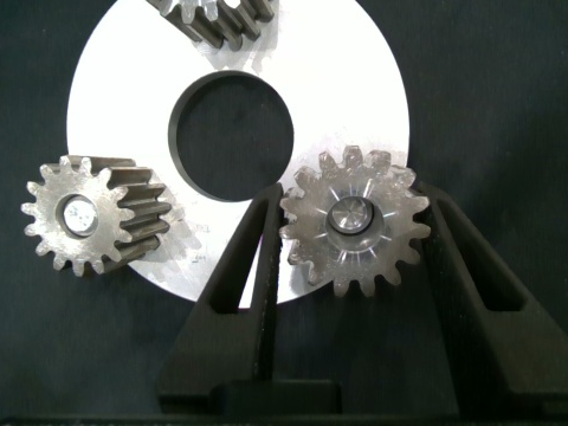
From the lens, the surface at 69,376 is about 18.6 centimeters away.
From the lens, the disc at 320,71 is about 13.8 centimeters away.
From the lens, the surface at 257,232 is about 10.6 centimeters away.
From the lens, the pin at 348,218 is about 10.8 centimeters away.
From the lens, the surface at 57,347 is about 18.6 centimeters away.
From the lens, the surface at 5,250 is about 18.5 centimeters away.
